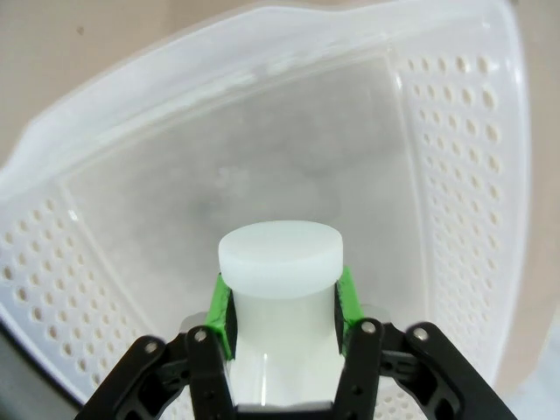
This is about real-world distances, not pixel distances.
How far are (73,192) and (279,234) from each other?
0.116 meters

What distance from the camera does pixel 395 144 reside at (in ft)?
0.505

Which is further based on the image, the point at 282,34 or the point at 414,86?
the point at 414,86

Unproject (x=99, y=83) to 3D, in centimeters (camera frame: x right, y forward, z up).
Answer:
(-4.6, 6.6, 3.4)

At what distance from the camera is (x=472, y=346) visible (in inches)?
6.24

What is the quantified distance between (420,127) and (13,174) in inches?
6.70

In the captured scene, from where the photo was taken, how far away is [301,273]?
0.387 ft

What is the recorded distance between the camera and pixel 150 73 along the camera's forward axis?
0.220 ft

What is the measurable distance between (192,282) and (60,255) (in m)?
0.077

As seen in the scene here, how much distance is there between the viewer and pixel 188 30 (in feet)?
0.400

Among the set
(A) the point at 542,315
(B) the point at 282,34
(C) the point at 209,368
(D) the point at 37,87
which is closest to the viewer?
(B) the point at 282,34

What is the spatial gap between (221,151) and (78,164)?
3.09 inches

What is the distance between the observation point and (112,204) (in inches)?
6.05

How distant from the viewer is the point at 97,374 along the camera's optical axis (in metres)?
0.136

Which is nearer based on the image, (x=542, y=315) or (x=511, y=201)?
(x=511, y=201)

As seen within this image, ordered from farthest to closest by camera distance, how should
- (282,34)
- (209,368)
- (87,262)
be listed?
(87,262) > (209,368) > (282,34)

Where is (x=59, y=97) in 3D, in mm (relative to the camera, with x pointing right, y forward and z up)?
(-114, 126, 61)

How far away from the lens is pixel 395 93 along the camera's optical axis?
142mm

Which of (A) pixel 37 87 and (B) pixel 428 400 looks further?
(A) pixel 37 87

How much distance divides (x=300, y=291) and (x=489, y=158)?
0.087 m

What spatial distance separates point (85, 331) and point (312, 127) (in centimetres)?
15.8

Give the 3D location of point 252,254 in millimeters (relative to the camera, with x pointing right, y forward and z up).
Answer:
(-11, 124, -15)

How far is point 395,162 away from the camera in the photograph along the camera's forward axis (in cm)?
15.8
